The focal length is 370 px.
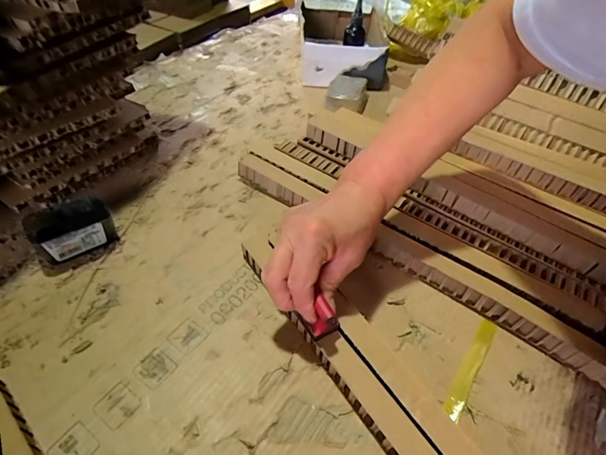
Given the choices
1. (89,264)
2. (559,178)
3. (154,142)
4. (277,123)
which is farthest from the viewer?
(277,123)

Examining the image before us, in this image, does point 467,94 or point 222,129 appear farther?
point 222,129

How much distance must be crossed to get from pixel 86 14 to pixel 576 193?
582 millimetres

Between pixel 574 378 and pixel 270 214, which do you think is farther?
pixel 270 214

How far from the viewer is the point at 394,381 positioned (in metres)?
0.325

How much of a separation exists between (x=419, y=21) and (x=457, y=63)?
522mm

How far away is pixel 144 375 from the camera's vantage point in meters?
0.331

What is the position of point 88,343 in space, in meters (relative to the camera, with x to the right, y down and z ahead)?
(-0.199, 0.108, 0.346)

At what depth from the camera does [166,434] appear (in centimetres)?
30.2

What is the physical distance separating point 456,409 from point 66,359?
35.3 centimetres

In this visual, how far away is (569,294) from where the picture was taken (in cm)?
40.1

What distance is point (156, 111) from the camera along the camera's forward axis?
615 millimetres

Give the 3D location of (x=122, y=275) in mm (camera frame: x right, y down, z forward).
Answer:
(-192, 51, 396)

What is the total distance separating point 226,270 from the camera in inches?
16.26

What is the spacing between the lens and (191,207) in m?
0.472

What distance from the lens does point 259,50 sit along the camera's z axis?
799 mm

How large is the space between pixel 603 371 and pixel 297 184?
1.216 ft

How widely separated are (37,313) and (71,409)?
0.109m

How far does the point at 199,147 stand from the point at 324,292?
33.3 centimetres

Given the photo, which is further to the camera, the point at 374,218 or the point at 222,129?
the point at 222,129

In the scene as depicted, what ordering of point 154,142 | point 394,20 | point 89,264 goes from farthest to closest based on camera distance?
point 394,20 → point 154,142 → point 89,264

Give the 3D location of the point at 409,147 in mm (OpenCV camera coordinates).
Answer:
(97, -72, 339)

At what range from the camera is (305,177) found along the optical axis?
48.7 centimetres
